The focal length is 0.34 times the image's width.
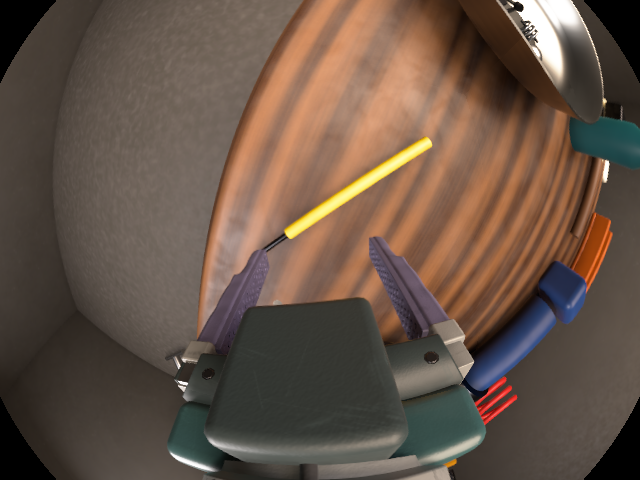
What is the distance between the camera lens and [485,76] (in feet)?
0.453

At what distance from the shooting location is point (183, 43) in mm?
602

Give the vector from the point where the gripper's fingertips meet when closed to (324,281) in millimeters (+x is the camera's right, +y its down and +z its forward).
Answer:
(6, 35, 62)

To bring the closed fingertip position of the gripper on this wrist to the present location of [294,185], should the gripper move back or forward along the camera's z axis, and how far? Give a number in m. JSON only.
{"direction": "forward", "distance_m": 0.023}

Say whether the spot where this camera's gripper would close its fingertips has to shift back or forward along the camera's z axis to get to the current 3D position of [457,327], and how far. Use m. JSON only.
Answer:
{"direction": "back", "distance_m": 0.102}

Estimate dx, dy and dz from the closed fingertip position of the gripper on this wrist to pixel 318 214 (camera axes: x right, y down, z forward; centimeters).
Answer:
(0.0, -3.3, 2.1)

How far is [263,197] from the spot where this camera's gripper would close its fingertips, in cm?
7.6

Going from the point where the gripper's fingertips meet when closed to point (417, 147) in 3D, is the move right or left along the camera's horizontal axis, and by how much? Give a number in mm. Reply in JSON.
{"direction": "right", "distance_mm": 89}

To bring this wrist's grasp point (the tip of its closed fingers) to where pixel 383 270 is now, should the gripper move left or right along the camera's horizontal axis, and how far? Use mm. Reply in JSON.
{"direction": "right", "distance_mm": 41}

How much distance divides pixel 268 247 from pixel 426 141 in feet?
0.590

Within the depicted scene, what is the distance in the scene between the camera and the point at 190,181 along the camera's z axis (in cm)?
89.8

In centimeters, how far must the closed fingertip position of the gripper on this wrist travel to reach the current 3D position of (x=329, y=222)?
4.6

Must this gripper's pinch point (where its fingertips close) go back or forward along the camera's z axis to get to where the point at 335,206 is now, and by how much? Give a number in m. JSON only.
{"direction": "forward", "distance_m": 0.019}

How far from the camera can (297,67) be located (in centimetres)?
14.8

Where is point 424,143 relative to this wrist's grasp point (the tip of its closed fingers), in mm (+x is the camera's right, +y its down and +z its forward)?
(96, -97, -4)

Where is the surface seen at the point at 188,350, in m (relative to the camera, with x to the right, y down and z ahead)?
(-0.054, 0.045, 0.068)

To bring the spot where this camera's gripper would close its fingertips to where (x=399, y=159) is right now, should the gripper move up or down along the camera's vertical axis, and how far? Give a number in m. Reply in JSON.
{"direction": "up", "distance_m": 0.081}

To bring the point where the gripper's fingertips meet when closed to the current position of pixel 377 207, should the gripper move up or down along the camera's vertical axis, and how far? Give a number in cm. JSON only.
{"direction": "up", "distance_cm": 4.1}
